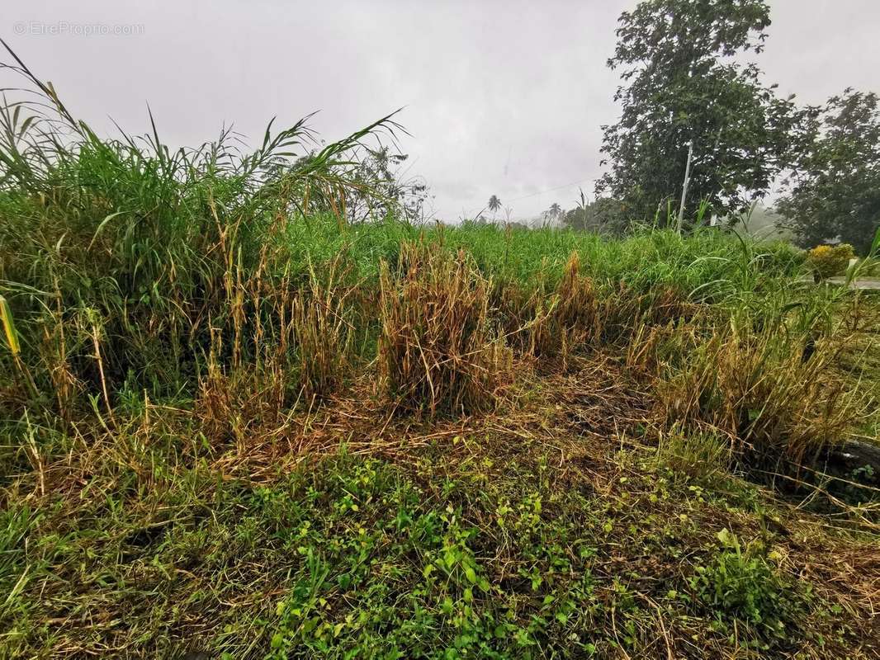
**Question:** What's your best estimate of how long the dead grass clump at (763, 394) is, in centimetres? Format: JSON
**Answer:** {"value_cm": 132.9}

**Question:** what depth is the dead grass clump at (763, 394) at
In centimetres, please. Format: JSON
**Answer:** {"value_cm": 266.3}

